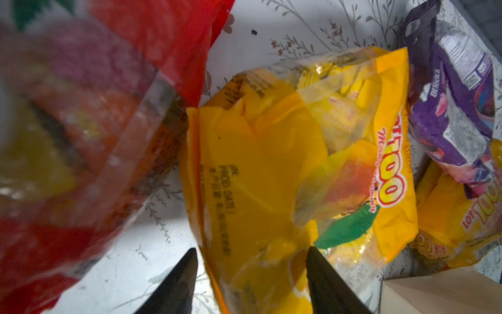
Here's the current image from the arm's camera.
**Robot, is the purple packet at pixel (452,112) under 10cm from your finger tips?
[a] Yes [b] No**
b

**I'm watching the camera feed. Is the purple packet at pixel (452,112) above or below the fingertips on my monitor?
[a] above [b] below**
a

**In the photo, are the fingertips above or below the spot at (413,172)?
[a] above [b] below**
b

